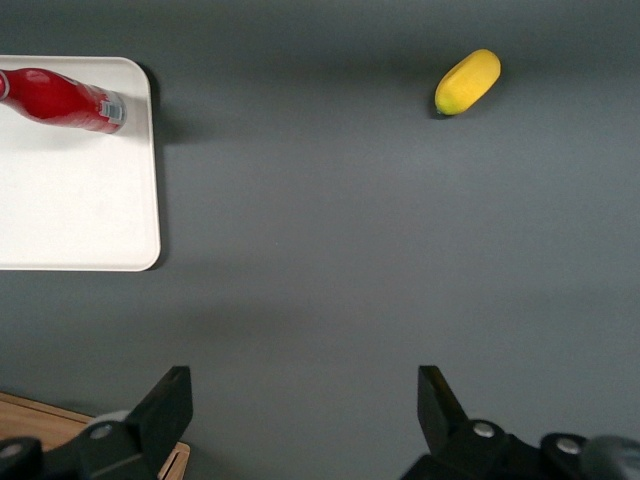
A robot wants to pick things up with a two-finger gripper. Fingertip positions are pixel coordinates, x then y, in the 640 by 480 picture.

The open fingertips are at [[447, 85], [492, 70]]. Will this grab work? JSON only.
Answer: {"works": false, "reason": "finger_hits_object"}

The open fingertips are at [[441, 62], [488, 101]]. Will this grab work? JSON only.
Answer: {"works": true}

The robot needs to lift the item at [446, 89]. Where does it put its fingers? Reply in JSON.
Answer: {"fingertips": [[445, 63], [480, 104]]}

